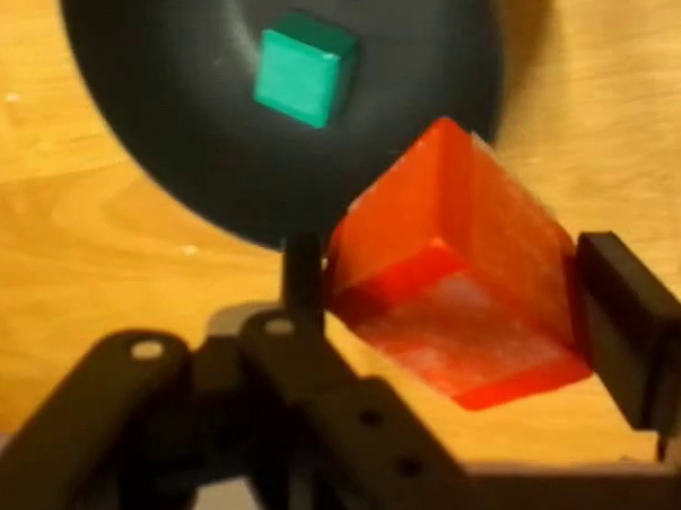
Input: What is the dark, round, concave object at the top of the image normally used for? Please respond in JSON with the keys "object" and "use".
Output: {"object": "bowl", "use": "holding food or small items"}
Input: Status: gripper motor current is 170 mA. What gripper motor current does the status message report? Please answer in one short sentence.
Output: The reported gripper motor current is 170 mA.
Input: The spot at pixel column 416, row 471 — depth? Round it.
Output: From the viewpoint of this photo, the spot at pixel column 416, row 471 is 0.09m away.
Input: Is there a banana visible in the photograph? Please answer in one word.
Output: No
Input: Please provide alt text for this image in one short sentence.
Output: A robotic gripper holds a red block near a dark bowl containing a green block on a wooden surface.
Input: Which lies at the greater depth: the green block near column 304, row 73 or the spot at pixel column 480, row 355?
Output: Of the pair the green block near column 304, row 73 and the spot at pixel column 480, row 355, the one farther out is the green block near column 304, row 73.
